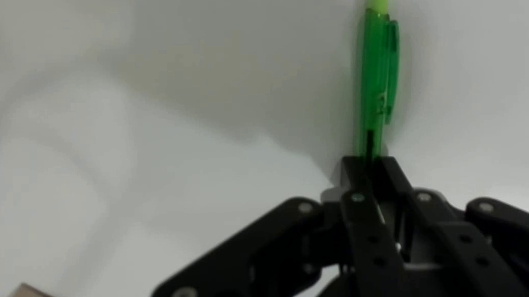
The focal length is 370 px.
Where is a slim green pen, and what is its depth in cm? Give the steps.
Location: (376, 68)
Endpoints: (362, 72), (397, 74)
Size in pixels = √((397 − 362)² + (74 − 72)²) = 35 px
Real size ≈ 1.5 cm
Distance from the camera = focal length × real size ÷ size in pixels = 370 × 1.5 ÷ 35 = 15.9 cm
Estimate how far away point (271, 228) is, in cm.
10.9
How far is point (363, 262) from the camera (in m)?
0.09
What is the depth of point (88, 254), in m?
0.18
